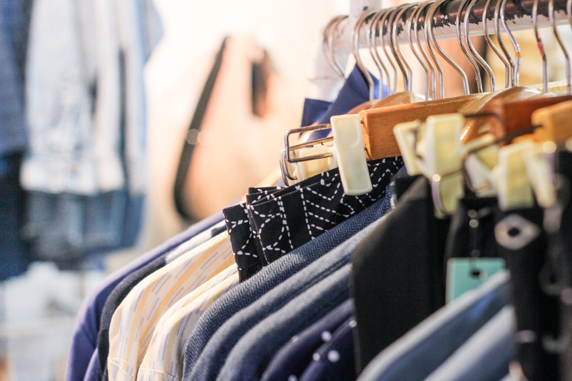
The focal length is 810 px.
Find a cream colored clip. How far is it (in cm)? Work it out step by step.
Pixel: (443, 160)
Edge pixels: (443, 114), (446, 214)
Size in the image = sqrt((446 - 443)^2 + (214 - 114)^2) = 100 px
Real size ≈ 5.8 cm
Depth = focal length * real size / size in the image = 810 * 5.8 / 100 = 47.0 cm
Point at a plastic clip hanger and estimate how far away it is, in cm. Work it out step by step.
Pixel: (351, 154)
Edge pixels: (342, 115), (359, 194)
Size in the image = sqrt((359 - 342)^2 + (194 - 115)^2) = 81 px
Real size ≈ 5.7 cm
Depth = focal length * real size / size in the image = 810 * 5.7 / 81 = 57.0 cm
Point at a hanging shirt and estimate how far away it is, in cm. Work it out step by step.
Pixel: (273, 279)
Edge pixels: (185, 355), (384, 199)
Size in the image = sqrt((384 - 185)^2 + (355 - 199)^2) = 253 px
Real size ≈ 18.0 cm
Depth = focal length * real size / size in the image = 810 * 18.0 / 253 = 57.6 cm
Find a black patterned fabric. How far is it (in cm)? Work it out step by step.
Pixel: (313, 208)
Edge pixels: (255, 233), (402, 165)
Size in the image = sqrt((402 - 255)^2 + (233 - 165)^2) = 162 px
Real size ≈ 12.0 cm
Depth = focal length * real size / size in the image = 810 * 12.0 / 162 = 60.0 cm
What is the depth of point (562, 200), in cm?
43.1
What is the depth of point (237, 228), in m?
0.62
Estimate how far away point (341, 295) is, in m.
0.53
